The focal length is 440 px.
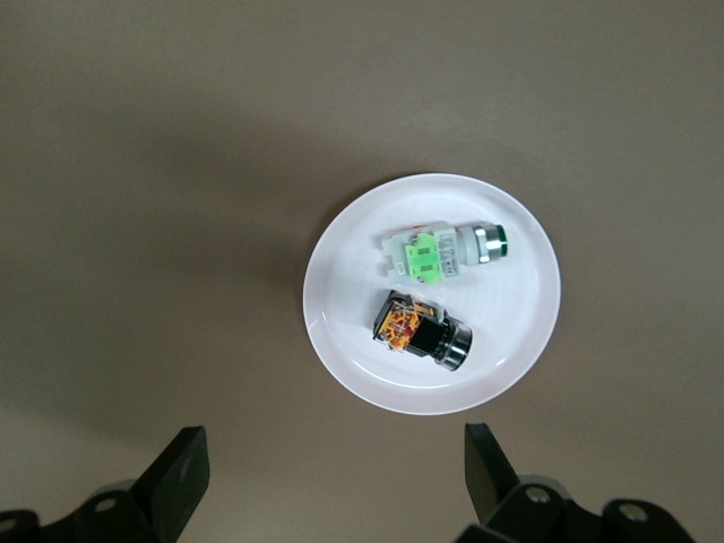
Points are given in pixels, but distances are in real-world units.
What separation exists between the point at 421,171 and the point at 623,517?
0.247 m

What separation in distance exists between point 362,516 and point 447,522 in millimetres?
77

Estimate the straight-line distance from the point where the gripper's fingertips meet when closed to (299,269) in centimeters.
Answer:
17.9

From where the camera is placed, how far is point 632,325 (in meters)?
0.338

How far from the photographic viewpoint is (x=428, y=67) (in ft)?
0.944

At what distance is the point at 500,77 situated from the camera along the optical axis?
0.289 metres

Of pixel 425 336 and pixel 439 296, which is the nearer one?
pixel 425 336

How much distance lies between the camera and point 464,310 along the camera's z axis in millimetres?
333

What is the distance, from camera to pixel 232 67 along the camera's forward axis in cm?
28.8

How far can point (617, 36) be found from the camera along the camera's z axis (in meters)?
0.282

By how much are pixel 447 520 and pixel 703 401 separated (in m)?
0.238

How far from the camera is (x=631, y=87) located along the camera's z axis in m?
0.290

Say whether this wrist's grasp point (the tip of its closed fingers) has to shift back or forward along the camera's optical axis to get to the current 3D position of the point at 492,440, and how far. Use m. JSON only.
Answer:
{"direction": "back", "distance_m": 0.030}

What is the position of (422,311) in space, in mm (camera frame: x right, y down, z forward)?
(41, 27, 313)

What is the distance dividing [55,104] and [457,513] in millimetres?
450

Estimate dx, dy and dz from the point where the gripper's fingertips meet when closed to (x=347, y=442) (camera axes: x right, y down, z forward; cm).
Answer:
(-0.3, 8.3, 20.5)

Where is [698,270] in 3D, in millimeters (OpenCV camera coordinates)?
(251, -2, 326)

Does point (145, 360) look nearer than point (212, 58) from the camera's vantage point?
No

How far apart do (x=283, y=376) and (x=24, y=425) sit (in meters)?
0.225

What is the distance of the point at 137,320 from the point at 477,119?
11.54 inches

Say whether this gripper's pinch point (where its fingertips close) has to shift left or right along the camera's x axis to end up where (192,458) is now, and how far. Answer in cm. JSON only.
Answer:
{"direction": "left", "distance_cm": 4.3}

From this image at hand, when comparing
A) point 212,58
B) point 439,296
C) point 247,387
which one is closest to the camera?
point 212,58

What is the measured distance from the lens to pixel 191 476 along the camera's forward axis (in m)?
0.135

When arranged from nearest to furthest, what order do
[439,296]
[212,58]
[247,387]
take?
[212,58] < [439,296] < [247,387]

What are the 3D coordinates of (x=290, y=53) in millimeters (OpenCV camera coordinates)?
(-49, -144, 285)

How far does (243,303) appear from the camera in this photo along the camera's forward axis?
13.16 inches

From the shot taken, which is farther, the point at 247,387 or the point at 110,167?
the point at 247,387
